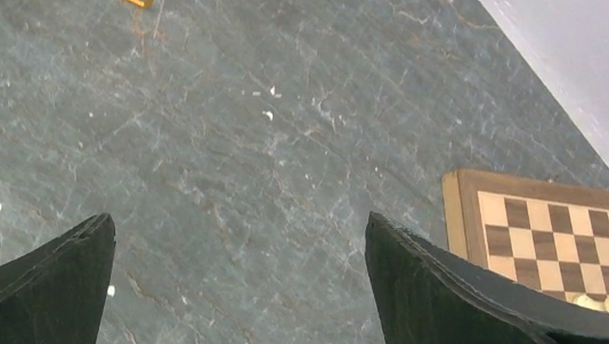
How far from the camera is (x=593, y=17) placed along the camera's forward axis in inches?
23.30

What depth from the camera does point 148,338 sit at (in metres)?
0.344

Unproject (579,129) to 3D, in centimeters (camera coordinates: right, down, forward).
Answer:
(33.8, -5.3, 65.4)

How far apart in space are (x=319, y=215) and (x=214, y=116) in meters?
0.127

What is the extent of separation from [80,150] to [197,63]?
13.0cm

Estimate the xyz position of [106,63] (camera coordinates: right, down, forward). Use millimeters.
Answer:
(-162, -89, 386)

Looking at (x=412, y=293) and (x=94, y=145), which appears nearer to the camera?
(x=412, y=293)

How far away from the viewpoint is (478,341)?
8.3 centimetres

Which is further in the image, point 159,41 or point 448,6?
point 448,6

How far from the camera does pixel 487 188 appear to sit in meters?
0.512

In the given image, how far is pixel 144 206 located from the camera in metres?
0.369

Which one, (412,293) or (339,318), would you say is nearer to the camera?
(412,293)

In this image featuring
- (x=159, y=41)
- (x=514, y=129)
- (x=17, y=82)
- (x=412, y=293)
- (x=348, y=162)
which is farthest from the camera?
(x=514, y=129)

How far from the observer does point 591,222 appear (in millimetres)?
570

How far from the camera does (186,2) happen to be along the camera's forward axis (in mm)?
438

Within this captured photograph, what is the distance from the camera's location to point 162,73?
1.336 ft

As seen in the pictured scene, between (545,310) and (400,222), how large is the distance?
40.3 centimetres

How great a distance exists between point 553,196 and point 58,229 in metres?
0.490

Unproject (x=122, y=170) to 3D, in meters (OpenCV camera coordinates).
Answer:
(-0.141, -0.001, 0.368)

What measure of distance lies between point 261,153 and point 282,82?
76 millimetres

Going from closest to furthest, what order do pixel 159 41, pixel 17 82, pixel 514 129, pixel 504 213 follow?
pixel 17 82 < pixel 159 41 < pixel 504 213 < pixel 514 129

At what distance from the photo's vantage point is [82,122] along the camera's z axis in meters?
0.363

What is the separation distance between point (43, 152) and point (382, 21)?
14.75 inches
